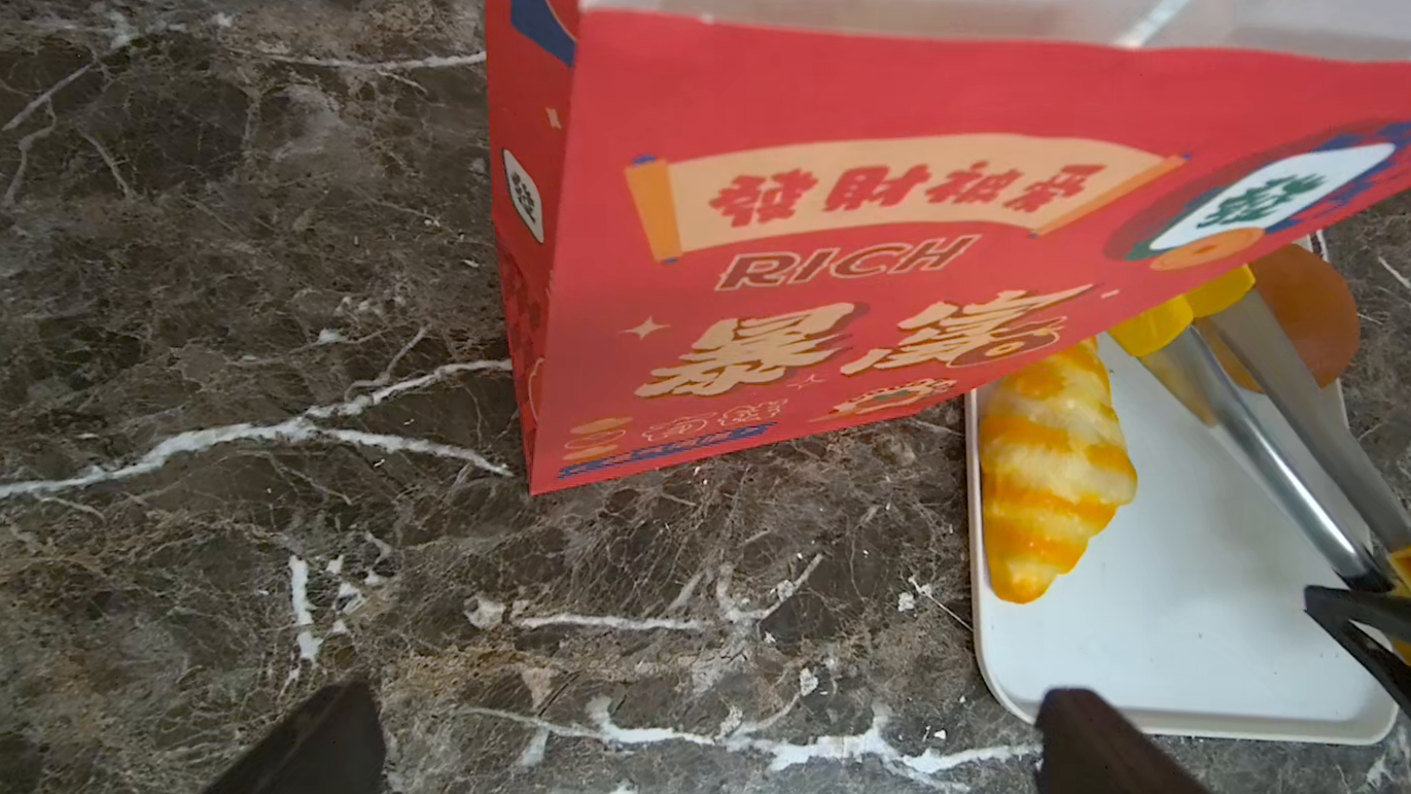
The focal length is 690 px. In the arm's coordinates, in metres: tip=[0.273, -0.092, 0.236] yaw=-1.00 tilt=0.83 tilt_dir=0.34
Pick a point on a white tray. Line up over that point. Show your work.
White tray: pixel (1177, 625)
Where the gripper would land: (582, 622)
Offset right in the picture ≈ 0.324 m
Offset up in the picture ≈ -0.007 m
Picture right, in the arm's axes = (cos(yaw), sin(yaw)) = (cos(-1.00), sin(-1.00)) = (0.540, -0.841)
Picture up, in the arm's axes = (-sin(yaw), cos(yaw)) = (0.841, 0.540)
Move = offset right × picture right + offset up × picture up = 0.324 × (0.540, -0.841) + (-0.007) × (0.841, 0.540) = (0.169, -0.276) m
Target = tip + move = (0.273, -0.092) + (0.169, -0.276) = (0.442, -0.368) m
Length of the move = √(0.169² + (-0.276)²) = 0.324 m
Lined up to begin with (within 0.02 m)? 0.324 ≥ 0.02, so no
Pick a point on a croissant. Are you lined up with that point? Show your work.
Croissant: pixel (1060, 479)
Where the gripper would land: (582, 622)
Offset right in the picture ≈ 0.219 m
Offset up in the picture ≈ 0.058 m
Picture right, in the arm's axes = (cos(yaw), sin(yaw)) = (cos(-1.00), sin(-1.00)) = (0.540, -0.841)
Picture up, in the arm's axes = (-sin(yaw), cos(yaw)) = (0.841, 0.540)
Move = offset right × picture right + offset up × picture up = 0.219 × (0.540, -0.841) + 0.058 × (0.841, 0.540) = (0.167, -0.153) m
Target = tip + move = (0.273, -0.092) + (0.167, -0.153) = (0.440, -0.245) m
Length of the move = √(0.167² + (-0.153)²) = 0.226 m
Lined up (within 0.02 m)? 0.226 ≥ 0.02, so no
